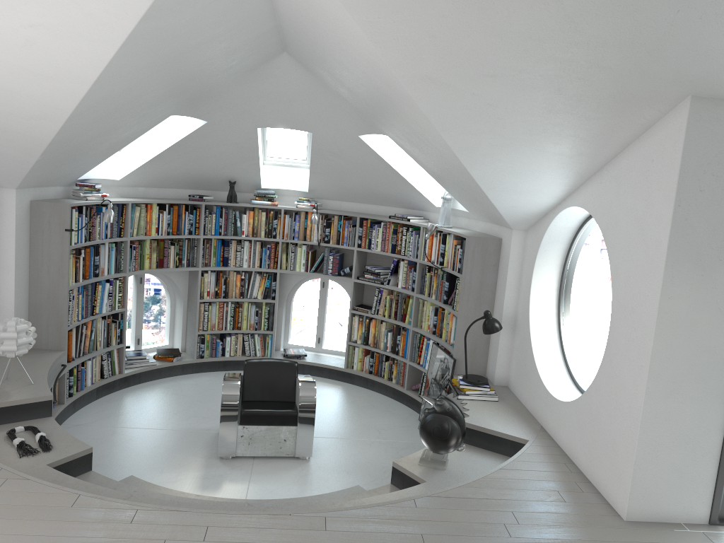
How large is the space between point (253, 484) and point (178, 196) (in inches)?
144

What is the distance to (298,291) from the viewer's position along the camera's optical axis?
31.0 meters

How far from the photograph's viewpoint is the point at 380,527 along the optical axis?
3398 millimetres

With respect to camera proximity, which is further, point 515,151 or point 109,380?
point 109,380

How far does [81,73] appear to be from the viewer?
3458 mm

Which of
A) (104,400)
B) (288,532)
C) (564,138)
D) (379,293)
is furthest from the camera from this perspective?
(379,293)

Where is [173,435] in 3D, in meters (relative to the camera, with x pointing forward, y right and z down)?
(5.80, -1.74, 1.70)

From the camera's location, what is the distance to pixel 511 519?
3592 mm

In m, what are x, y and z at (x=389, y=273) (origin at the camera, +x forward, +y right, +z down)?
(7.22, 0.32, 0.24)

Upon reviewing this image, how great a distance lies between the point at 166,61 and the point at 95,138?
1444 mm

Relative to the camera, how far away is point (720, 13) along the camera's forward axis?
2712 millimetres

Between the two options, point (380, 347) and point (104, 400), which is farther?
point (380, 347)

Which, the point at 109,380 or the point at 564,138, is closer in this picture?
the point at 564,138

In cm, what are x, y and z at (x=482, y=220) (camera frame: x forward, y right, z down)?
(643, 124, -33)

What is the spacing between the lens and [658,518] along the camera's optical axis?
12.1ft

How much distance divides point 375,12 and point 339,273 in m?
4.94

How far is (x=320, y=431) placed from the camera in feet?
20.3

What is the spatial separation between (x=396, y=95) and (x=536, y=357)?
2.70m

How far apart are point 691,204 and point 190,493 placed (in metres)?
3.80

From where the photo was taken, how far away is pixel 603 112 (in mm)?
3577

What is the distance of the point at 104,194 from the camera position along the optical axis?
6.23m

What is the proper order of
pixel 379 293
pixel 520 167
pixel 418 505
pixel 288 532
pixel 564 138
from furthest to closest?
pixel 379 293 → pixel 520 167 → pixel 564 138 → pixel 418 505 → pixel 288 532

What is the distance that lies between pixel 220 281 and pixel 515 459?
4.33 metres
